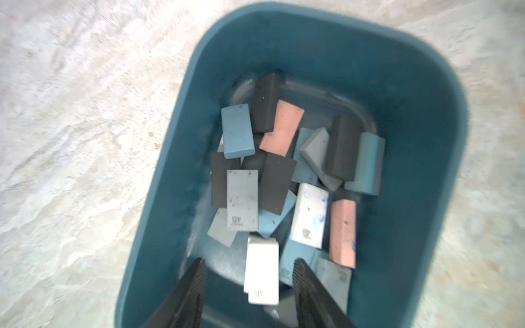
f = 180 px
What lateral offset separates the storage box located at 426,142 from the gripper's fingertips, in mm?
For the storage box located at 426,142: 108 millimeters right.
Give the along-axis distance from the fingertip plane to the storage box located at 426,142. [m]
About 0.046 meters, forward only.
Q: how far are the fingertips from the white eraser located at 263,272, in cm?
The white eraser located at 263,272 is 6.2 centimeters away.
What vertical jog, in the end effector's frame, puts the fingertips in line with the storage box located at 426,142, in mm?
For the arm to point straight at the storage box located at 426,142, its up/down shift in gripper coordinates is 48 millimeters up.
